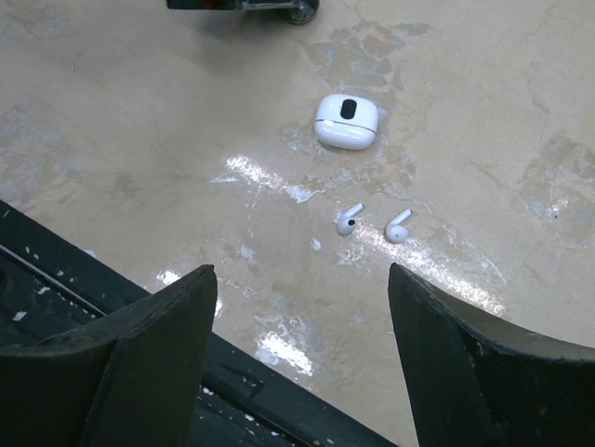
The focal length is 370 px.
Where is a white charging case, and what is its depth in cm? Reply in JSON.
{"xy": [346, 125], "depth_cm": 30.3}
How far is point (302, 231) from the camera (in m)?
0.316
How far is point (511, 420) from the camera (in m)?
0.063
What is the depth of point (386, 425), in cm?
28.9
